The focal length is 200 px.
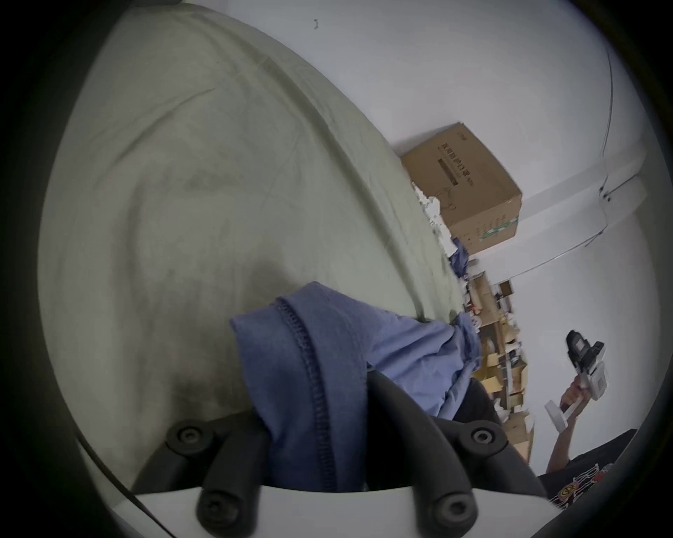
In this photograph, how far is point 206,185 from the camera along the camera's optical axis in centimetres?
8.1

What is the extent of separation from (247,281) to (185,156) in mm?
76

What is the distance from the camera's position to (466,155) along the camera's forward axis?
811 mm

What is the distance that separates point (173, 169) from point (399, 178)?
2.148 ft

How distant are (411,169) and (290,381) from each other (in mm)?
1251

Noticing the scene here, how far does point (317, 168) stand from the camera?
0.174m

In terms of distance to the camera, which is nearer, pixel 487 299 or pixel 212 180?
pixel 212 180

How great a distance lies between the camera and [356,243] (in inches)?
7.11

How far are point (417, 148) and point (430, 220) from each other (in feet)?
2.021

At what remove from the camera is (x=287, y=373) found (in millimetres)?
66

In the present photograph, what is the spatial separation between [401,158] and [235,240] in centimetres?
131.4

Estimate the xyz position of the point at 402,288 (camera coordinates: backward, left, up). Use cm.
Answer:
(-23.7, -8.1, -2.3)

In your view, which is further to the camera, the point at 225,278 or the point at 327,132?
the point at 327,132

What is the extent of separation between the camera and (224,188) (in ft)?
0.294

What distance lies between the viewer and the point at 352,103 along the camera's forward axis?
2.262ft

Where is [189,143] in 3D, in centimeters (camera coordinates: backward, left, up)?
(-7.6, 8.3, 7.1)

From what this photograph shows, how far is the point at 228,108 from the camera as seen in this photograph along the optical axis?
0.106 m

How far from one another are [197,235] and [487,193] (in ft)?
3.490

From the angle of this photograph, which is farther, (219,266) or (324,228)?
(324,228)

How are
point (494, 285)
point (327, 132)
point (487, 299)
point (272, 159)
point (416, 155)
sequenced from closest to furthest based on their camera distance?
point (272, 159)
point (327, 132)
point (416, 155)
point (487, 299)
point (494, 285)

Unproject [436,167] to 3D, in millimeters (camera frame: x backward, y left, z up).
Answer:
(-926, -553, 567)

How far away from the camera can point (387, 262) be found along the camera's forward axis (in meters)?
0.224

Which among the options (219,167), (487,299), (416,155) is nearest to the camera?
(219,167)
